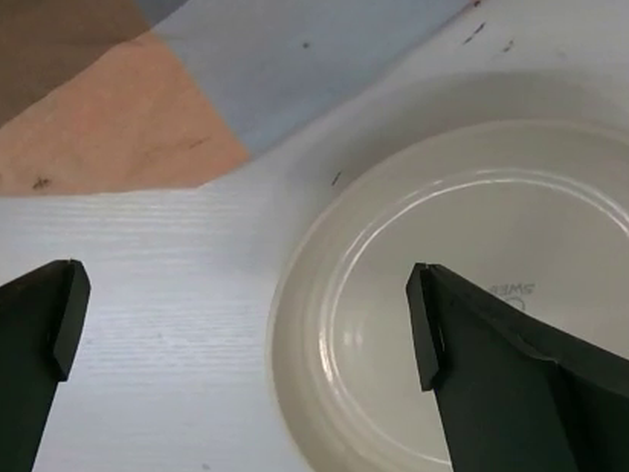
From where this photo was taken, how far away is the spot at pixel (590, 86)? 245 millimetres
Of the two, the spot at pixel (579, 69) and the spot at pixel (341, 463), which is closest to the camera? the spot at pixel (579, 69)
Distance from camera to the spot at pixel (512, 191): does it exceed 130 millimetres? yes
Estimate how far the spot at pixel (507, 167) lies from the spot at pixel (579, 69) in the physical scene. 47 millimetres
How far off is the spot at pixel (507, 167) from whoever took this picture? 254 millimetres
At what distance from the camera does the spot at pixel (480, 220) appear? 259 millimetres
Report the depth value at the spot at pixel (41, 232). 256 millimetres
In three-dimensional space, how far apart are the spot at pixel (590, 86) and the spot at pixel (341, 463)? 199 millimetres
